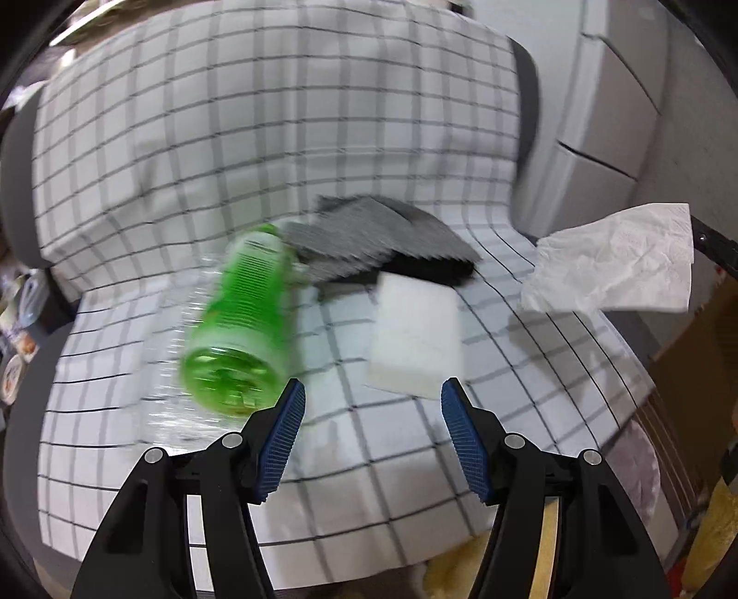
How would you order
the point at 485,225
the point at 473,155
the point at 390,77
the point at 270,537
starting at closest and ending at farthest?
the point at 270,537 → the point at 390,77 → the point at 473,155 → the point at 485,225

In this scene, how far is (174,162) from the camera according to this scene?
20.3 cm

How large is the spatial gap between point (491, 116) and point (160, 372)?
1.641 ft

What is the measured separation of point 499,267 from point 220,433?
0.344 metres

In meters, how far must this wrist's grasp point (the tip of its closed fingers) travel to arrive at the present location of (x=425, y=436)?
0.074

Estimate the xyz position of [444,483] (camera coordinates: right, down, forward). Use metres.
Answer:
(0.046, 0.107, 0.152)

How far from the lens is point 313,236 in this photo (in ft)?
0.792

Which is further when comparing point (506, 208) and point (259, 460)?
point (506, 208)

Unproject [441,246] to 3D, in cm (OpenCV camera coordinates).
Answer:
(6.7, -6.5, 26.3)

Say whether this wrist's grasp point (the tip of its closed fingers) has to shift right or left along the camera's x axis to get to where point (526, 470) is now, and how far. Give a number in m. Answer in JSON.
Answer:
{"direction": "right", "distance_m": 0.041}

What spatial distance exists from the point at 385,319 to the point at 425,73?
308 mm

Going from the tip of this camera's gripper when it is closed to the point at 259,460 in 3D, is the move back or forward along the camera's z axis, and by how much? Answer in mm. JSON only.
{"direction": "back", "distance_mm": 63}

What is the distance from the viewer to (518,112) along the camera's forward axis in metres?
0.311

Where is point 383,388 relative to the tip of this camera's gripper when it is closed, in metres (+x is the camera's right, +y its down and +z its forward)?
(0.009, 0.018, 0.068)

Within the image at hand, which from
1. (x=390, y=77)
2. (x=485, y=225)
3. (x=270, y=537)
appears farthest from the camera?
(x=485, y=225)

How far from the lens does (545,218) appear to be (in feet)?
1.606

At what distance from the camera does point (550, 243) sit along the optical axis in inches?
7.30

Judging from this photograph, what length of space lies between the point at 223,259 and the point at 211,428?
21.4cm

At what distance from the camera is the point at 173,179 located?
0.214m

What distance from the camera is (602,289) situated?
0.139 meters

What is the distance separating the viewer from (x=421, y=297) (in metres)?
0.268

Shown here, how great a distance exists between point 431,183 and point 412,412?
301 mm

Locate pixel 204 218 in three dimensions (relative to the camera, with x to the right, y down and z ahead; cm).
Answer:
(-18.4, -10.6, 26.1)

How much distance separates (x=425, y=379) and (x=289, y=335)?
0.114 meters

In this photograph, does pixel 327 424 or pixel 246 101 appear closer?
pixel 327 424

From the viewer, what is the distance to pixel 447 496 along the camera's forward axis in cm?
14.6

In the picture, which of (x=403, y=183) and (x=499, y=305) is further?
(x=403, y=183)
